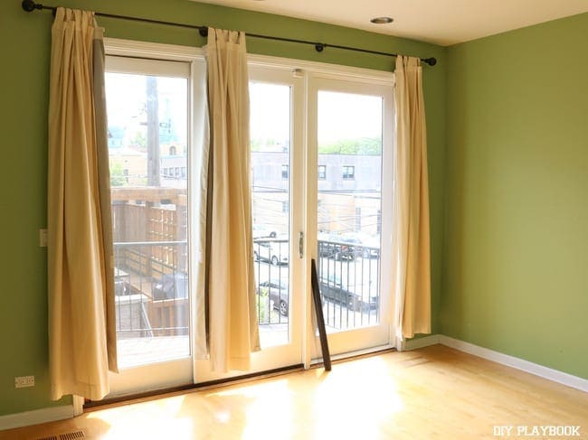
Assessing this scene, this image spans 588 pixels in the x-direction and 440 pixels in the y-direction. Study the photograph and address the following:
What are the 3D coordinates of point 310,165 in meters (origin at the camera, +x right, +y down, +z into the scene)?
(0.13, -0.41, 4.04)

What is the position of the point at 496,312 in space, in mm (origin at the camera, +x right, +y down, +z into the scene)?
(1653, 754, 4340)

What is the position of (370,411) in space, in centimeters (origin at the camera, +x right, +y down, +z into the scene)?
(49, 122, 338)

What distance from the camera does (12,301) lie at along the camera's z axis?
3.08 m

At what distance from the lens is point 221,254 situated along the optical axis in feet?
11.4

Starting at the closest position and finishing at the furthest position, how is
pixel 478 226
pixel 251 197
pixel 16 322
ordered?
pixel 16 322 → pixel 251 197 → pixel 478 226

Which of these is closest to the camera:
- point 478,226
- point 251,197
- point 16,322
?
point 16,322

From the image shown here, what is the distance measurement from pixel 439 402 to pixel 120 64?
3.01 metres

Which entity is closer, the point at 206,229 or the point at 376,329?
the point at 206,229

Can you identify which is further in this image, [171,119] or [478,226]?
[478,226]

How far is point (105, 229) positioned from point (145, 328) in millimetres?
798

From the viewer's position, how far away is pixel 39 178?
10.2 ft

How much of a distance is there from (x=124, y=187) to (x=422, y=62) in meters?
2.70

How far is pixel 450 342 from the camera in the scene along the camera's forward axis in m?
4.75

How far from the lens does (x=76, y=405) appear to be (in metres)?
3.27

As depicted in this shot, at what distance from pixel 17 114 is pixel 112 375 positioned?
1726 millimetres

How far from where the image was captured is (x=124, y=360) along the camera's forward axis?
3.53 meters

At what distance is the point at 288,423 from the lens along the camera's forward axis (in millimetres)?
3199

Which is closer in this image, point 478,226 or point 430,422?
point 430,422

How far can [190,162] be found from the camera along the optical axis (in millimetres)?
3578

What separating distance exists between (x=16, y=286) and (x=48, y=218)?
45cm

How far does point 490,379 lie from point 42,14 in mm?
3851

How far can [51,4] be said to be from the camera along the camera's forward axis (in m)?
3.05
